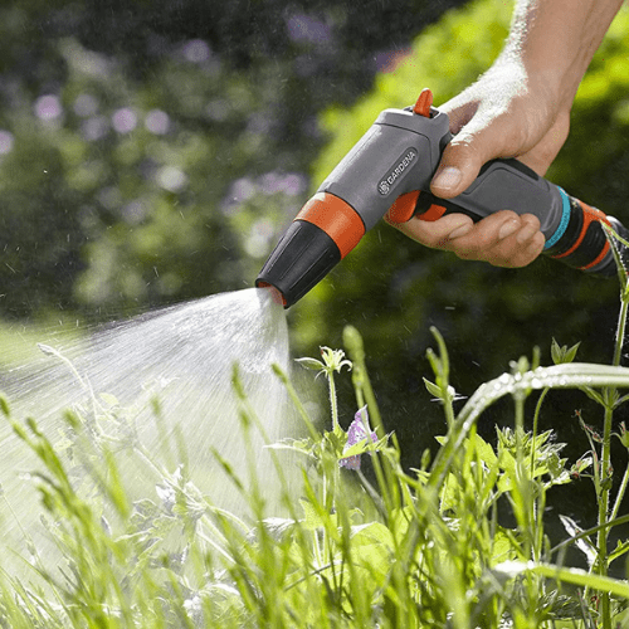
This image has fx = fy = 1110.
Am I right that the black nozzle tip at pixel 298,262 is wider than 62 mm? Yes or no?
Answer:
no
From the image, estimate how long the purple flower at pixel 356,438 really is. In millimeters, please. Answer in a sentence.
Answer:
The true length of the purple flower at pixel 356,438, not its pixel size, is 29 mm.
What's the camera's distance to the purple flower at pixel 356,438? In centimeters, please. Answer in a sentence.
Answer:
The purple flower at pixel 356,438 is at a depth of 52.0 cm.
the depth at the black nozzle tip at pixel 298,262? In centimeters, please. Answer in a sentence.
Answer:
The black nozzle tip at pixel 298,262 has a depth from the camera of 64.3 cm.
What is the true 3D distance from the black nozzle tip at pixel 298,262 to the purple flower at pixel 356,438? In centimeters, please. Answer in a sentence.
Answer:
The estimated distance from the purple flower at pixel 356,438 to the black nozzle tip at pixel 298,262 is 15.4 cm.
